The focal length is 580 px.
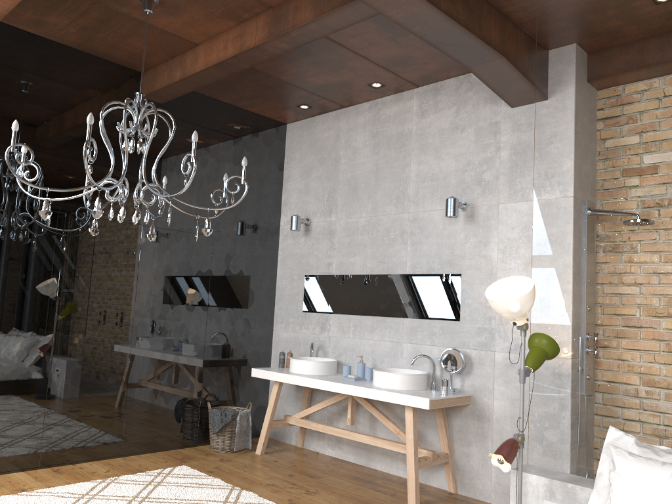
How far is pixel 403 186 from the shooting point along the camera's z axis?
5179 mm

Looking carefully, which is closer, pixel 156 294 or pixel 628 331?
pixel 628 331

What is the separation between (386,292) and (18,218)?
9.90 ft

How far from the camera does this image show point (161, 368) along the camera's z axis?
5.25 m

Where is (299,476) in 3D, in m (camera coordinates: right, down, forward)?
(-0.29, 1.81, 4.68)

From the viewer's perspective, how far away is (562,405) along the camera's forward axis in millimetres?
3367

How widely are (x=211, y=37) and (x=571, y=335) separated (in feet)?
10.9

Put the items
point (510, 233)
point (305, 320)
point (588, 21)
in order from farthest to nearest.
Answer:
point (305, 320) > point (510, 233) > point (588, 21)

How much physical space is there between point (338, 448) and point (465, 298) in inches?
75.0

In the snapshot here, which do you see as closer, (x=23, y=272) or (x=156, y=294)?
(x=23, y=272)

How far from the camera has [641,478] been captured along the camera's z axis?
2.54 meters

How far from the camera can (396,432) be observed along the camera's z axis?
4597 mm

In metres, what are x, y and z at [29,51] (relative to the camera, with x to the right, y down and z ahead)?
(-2.38, -1.56, 4.53)

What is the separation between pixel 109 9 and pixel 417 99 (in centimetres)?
259

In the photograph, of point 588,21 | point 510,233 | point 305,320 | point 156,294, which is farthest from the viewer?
point 305,320

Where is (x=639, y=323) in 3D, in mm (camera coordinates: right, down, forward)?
(1632, 383, 3130)

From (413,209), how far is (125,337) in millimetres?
2725

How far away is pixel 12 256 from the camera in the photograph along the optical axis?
439 cm

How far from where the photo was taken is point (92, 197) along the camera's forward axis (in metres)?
4.85

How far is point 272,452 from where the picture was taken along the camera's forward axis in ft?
17.8

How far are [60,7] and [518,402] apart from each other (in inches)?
170

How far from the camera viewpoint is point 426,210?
4975mm

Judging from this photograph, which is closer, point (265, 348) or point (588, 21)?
point (588, 21)
